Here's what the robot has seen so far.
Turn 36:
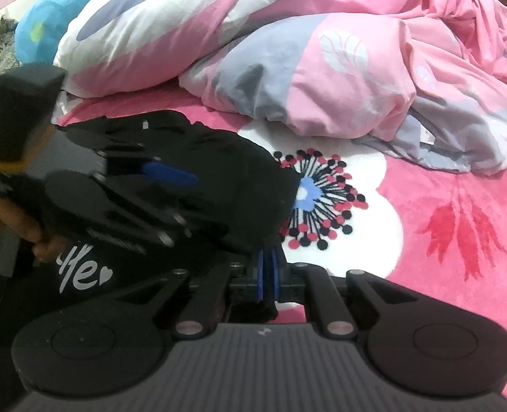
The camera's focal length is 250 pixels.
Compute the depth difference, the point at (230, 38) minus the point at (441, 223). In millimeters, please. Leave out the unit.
70
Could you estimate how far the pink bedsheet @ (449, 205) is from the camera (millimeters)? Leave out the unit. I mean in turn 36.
231
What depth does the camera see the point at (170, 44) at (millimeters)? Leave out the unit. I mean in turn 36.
303
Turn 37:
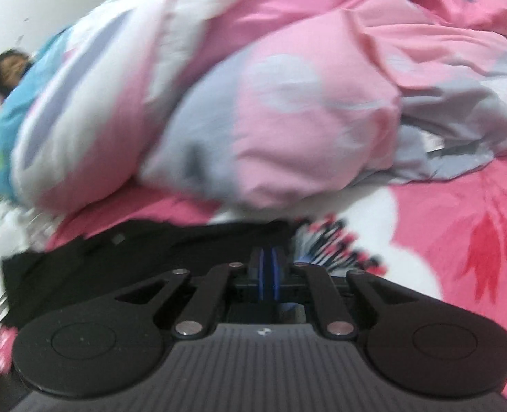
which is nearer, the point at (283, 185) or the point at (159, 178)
point at (283, 185)
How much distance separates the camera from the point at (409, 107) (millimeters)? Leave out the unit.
180
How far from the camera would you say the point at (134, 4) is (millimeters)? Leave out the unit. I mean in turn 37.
215
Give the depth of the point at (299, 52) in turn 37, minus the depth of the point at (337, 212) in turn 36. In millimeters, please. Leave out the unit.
-66
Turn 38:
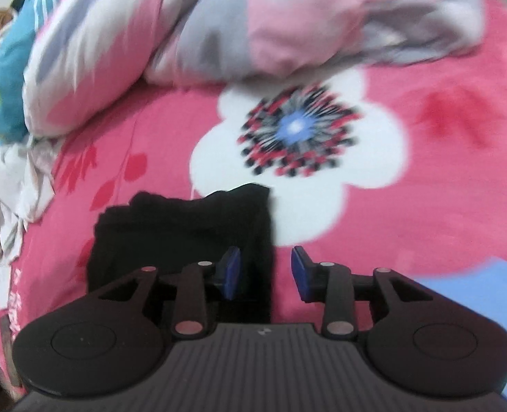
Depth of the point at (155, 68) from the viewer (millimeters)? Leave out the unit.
323
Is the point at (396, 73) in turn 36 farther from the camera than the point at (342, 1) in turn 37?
no
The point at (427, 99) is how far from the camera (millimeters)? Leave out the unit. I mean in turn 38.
221
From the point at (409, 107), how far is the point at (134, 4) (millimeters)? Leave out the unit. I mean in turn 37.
327
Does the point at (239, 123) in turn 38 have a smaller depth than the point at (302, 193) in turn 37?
no
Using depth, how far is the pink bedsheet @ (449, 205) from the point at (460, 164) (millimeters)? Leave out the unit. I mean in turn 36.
76
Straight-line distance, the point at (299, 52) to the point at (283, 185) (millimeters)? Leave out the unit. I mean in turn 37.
109
